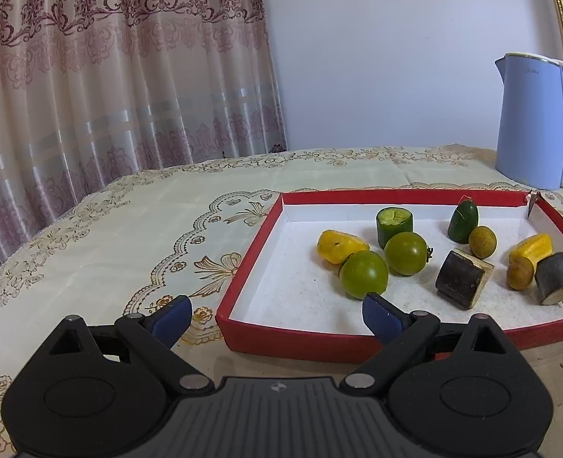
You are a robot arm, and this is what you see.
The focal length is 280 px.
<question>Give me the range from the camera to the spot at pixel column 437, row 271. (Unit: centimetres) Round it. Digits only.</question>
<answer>21</answer>
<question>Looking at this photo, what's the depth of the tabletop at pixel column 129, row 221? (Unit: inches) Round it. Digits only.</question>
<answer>16</answer>
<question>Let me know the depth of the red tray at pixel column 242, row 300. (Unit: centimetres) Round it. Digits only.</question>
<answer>20</answer>
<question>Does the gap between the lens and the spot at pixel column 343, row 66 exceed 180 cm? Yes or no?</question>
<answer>No.</answer>
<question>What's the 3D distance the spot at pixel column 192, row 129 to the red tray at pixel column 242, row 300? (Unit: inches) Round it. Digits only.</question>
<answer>35</answer>
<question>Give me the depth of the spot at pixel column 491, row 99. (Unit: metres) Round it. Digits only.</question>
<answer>0.78</answer>
